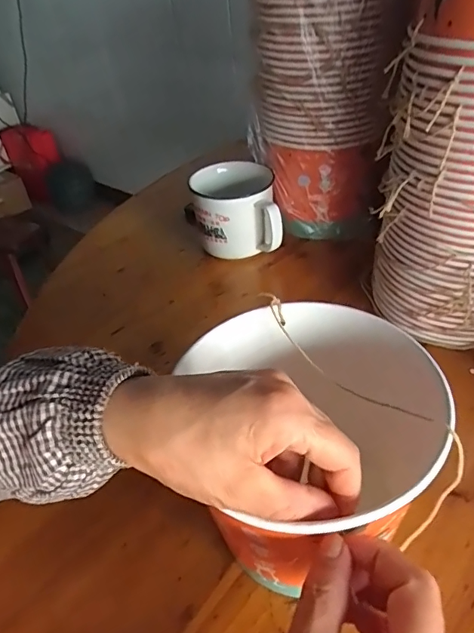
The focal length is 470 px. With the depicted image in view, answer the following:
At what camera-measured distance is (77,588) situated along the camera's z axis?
0.33 meters

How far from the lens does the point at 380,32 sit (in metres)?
0.47

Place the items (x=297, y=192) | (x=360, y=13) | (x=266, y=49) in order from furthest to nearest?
(x=297, y=192), (x=266, y=49), (x=360, y=13)

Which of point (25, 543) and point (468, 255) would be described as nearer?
point (25, 543)

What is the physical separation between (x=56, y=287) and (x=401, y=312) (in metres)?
0.41

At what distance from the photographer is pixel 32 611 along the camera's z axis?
1.053 ft

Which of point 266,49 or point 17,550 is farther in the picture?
point 266,49

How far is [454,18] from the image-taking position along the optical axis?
0.32 meters

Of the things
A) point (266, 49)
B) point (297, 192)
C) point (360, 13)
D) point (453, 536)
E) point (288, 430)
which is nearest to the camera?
point (288, 430)

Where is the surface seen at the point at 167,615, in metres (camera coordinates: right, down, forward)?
(-0.046, 0.200, 0.312)

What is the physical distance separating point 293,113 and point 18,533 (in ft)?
1.61

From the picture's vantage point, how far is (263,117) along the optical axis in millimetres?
578

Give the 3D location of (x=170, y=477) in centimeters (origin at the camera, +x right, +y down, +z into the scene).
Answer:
(-2.9, 7.2, 20.8)

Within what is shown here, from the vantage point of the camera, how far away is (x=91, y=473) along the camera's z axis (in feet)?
0.77

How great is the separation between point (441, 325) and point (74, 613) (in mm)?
395

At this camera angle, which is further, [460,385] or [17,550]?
[460,385]

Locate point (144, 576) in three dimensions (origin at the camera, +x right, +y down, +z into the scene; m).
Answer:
(-0.066, 0.187, 0.333)

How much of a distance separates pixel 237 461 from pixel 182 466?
2.4 centimetres

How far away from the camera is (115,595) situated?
1.069 feet

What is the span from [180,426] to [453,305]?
328 millimetres

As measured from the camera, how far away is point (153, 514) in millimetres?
365

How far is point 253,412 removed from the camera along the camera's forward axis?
7.97 inches

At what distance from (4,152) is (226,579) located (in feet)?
8.72
